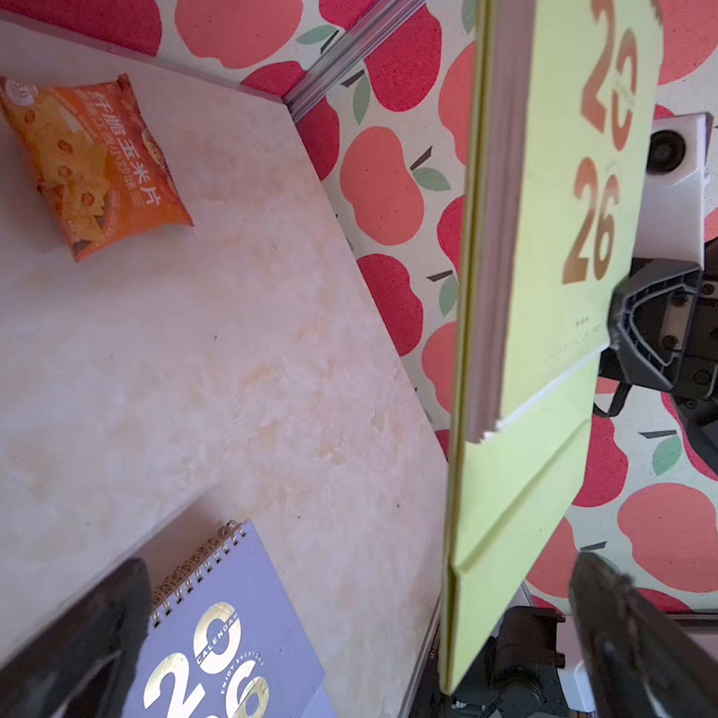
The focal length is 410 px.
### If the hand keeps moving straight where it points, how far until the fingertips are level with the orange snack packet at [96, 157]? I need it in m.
Around 0.278 m

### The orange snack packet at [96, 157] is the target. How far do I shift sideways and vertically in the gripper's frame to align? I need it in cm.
19.6 cm to the left / 6.1 cm up

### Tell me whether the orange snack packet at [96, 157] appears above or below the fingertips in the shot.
Above

